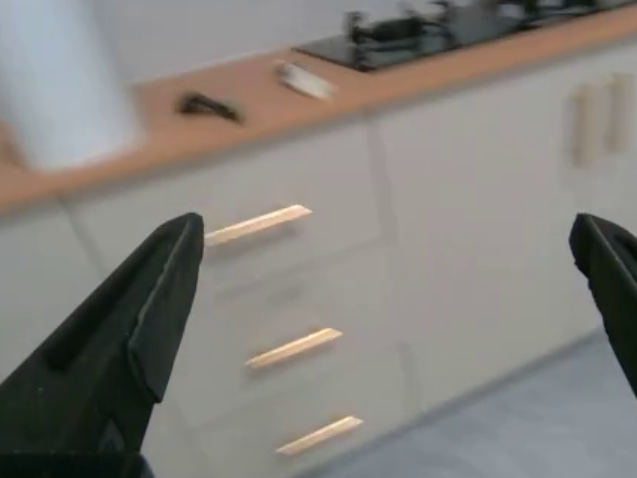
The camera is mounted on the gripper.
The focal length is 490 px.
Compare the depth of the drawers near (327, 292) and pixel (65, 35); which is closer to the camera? pixel (65, 35)
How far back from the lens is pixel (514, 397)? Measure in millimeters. 1081
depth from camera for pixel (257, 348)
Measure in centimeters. 74.7
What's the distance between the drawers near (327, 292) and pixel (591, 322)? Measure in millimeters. 653
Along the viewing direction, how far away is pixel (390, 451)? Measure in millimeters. 1029
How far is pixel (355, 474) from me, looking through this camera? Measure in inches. 39.5
